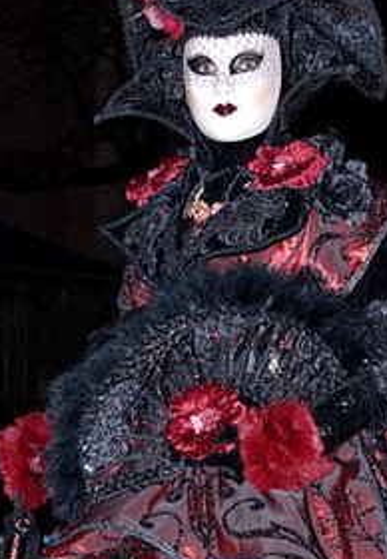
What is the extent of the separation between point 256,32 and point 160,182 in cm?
38

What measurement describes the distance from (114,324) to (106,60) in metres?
14.4

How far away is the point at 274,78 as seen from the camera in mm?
3594

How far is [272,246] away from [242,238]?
62 millimetres

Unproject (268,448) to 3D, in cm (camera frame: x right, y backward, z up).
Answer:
(13, -306, -29)

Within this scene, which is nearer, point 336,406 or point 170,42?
point 336,406

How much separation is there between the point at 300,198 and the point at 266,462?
0.62m

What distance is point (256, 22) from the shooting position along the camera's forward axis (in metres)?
3.57

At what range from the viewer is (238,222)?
3.48 meters

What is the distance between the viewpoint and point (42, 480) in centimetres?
344

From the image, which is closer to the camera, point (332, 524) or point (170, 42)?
point (332, 524)

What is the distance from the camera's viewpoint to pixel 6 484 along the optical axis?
348cm

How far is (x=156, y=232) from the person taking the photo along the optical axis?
363 centimetres

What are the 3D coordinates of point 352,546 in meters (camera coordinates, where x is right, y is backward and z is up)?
(0.28, -3.17, -0.47)

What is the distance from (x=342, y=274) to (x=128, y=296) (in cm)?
50

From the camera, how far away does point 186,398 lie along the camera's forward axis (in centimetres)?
312

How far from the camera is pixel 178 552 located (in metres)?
3.04

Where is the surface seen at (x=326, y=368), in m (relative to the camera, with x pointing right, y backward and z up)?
(0.24, -3.25, -0.16)

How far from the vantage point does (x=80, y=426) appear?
11.0 feet

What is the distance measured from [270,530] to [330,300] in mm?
466
